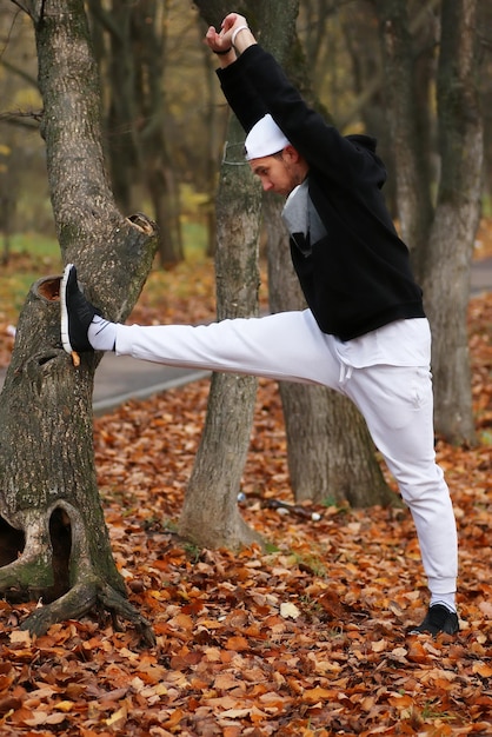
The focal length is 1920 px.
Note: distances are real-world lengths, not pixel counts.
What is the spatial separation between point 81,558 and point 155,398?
1347 cm

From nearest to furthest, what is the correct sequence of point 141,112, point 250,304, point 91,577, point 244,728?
point 244,728 → point 91,577 → point 250,304 → point 141,112

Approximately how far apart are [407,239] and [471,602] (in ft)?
31.7

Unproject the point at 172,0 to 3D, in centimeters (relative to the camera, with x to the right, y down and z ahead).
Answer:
(-169, -844, 4412)

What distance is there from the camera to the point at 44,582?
8.49 metres

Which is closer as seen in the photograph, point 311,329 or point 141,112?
point 311,329

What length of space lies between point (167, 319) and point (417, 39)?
608cm

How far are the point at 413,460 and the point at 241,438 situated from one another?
3679 millimetres

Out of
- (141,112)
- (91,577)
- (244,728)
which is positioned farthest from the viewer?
(141,112)

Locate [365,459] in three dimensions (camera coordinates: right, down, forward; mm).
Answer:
(978, 747, 15732)

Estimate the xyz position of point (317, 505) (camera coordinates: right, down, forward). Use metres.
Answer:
(0.57, 1.11, 15.50)

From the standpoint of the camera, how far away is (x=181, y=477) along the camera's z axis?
1667 cm

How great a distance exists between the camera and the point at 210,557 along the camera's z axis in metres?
11.5

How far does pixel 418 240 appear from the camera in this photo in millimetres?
20605

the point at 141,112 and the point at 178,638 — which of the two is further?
the point at 141,112

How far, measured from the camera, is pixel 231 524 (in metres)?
12.3

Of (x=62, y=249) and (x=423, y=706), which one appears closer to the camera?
(x=423, y=706)

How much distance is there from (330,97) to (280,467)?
3877 centimetres

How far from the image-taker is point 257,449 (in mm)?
19407

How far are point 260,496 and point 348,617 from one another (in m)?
5.99

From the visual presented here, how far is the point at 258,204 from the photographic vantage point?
467 inches

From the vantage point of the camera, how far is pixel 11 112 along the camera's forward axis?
11.5m

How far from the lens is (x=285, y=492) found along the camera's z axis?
16399 mm
